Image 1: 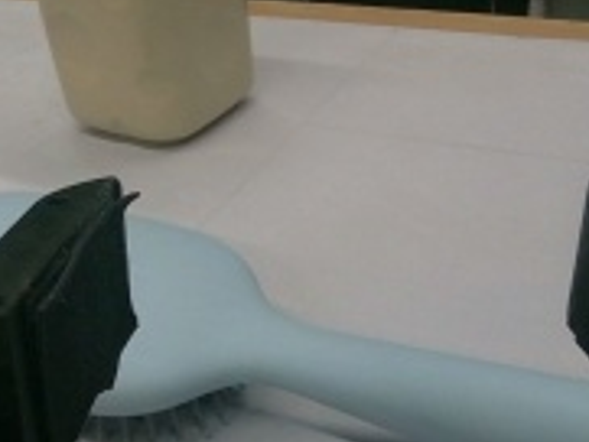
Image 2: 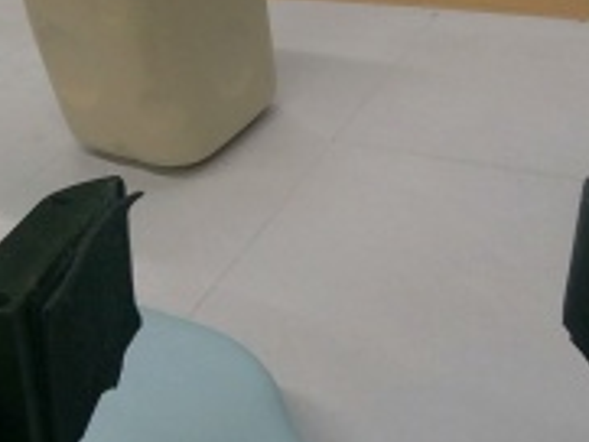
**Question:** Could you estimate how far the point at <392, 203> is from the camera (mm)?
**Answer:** It's roughly 268 mm from the lens.

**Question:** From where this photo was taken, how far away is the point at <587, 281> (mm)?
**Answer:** Roughly 96 mm.

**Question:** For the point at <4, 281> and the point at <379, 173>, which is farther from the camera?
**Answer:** That would be the point at <379, 173>.

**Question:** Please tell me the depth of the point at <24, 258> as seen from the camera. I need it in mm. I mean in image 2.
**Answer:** I'd estimate 78 mm.

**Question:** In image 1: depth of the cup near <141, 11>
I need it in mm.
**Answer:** About 300 mm.

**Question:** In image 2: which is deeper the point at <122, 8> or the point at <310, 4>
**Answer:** The point at <310, 4>, it's more distant.

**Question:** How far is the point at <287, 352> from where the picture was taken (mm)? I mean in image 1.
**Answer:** 181 mm from the camera.

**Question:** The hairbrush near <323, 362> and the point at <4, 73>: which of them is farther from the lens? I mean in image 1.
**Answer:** the point at <4, 73>

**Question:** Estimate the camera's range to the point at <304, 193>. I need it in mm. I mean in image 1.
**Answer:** About 298 mm from the camera.

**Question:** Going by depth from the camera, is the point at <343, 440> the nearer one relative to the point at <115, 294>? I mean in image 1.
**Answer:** No.

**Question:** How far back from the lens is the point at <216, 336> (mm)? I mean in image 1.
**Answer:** About 184 mm.

